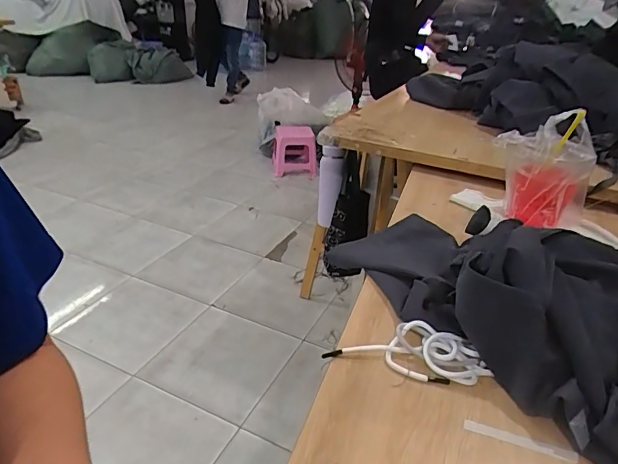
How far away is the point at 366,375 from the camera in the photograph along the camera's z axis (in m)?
0.482

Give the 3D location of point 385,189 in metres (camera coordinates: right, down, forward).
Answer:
(0.260, -0.145, 1.528)

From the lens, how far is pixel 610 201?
83.6cm

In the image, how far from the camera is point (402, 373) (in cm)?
48.1

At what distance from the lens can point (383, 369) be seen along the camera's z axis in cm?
48.7

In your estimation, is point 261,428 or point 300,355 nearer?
point 261,428

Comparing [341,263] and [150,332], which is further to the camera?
[150,332]

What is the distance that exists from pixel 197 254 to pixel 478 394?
1651 millimetres

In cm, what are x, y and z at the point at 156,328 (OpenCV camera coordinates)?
(-56.7, 36.1, 166.2)

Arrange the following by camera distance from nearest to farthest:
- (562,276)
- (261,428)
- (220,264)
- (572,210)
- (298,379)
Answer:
(562,276), (572,210), (261,428), (298,379), (220,264)

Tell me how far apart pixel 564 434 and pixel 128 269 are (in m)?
1.878

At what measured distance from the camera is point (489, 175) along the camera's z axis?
95.3 cm

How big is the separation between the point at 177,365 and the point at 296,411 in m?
0.460

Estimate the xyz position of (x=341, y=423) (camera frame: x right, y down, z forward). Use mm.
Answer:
(32, 186, 433)

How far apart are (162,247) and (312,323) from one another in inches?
34.37

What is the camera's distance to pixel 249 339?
64.02 inches

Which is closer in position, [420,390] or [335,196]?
[420,390]

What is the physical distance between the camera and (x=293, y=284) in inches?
77.26

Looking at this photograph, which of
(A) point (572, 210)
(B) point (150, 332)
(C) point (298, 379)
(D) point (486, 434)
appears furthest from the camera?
(B) point (150, 332)

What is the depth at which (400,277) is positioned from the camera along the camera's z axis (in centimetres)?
60.9

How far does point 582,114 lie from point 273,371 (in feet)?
3.825

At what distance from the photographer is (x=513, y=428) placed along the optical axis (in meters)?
0.431

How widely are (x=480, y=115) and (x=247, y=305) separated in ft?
3.525
